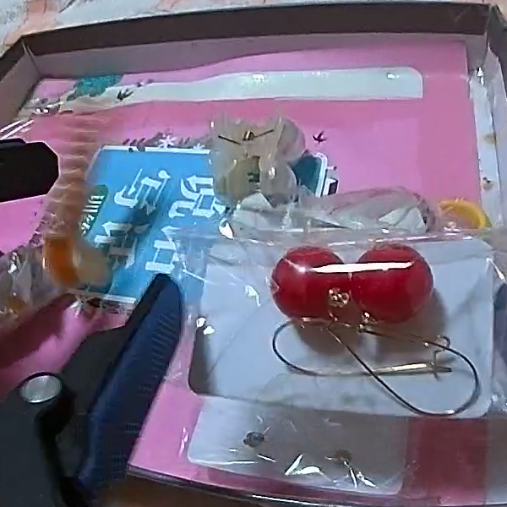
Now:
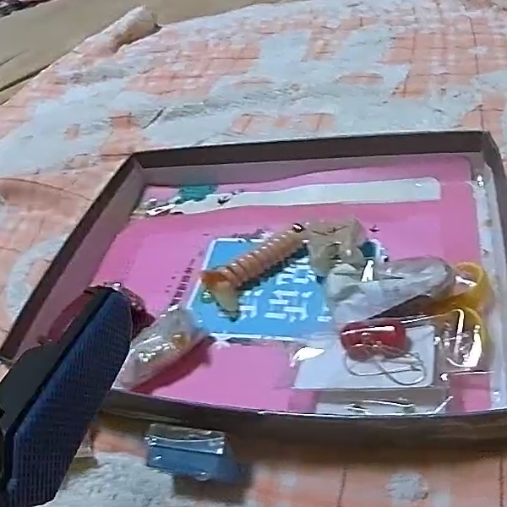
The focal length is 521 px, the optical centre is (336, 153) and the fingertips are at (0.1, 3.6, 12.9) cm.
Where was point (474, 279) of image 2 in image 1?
[470, 230]
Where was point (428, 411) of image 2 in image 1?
[383, 485]
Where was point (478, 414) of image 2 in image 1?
out of view
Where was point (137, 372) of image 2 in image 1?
out of view
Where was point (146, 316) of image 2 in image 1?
out of view
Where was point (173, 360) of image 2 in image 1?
[8, 331]
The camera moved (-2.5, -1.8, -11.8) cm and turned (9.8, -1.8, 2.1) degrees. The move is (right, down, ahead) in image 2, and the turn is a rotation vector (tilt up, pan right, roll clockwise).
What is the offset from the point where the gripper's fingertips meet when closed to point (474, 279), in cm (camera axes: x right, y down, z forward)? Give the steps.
Same point in image 1: (470, 230)
Lens distortion: too large to triangulate
Depth by eye: about 28.9 cm
Right of the camera: about 8.0 cm
Down from the camera: about 7.3 cm
Offset = (right, down, depth) - fingertips = (8.0, 7.3, 28.9) - (0.1, 3.6, 12.9) = (7.9, 3.7, 16.0) cm
If I closed now, would that point be between the fingertips? no
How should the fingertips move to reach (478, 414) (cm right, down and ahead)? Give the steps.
Same point in image 1: out of view, so can't triangulate
Depth by eye: about 19.6 cm
Right of the camera: about 6.1 cm
Down from the camera: about 11.1 cm
Offset = (right, down, depth) - fingertips = (6.1, 11.1, 19.6) - (0.1, 3.6, 12.9) = (6.0, 7.5, 6.7) cm
If I closed now, would that point be between the fingertips? no
